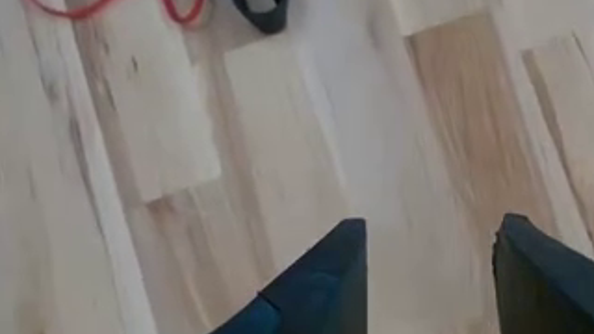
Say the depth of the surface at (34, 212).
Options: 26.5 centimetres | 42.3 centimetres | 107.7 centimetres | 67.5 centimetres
26.5 centimetres

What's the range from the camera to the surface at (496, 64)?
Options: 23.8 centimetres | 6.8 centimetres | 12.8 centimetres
23.8 centimetres

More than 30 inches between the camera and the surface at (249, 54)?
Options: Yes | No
No

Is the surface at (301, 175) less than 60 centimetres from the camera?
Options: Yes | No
Yes

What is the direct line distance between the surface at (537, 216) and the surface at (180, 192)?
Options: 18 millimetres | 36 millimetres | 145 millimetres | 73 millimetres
145 millimetres

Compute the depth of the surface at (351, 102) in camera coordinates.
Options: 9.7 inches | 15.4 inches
9.7 inches

